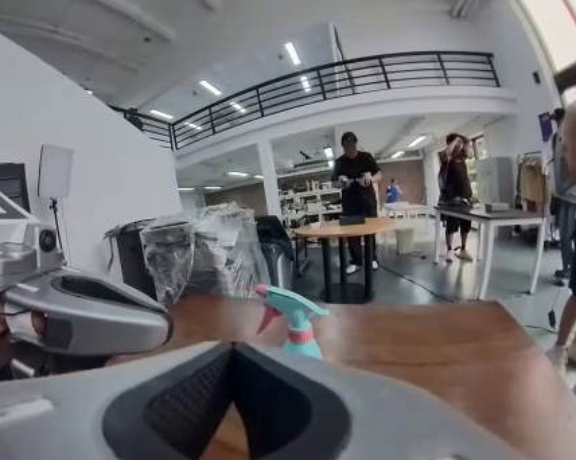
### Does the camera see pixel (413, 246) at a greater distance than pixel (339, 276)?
yes

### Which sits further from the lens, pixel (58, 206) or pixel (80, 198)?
pixel (80, 198)

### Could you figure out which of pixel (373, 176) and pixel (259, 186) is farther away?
pixel (259, 186)

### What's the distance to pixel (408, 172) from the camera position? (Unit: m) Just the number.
5.92

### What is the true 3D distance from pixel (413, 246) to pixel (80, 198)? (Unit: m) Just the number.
4.72

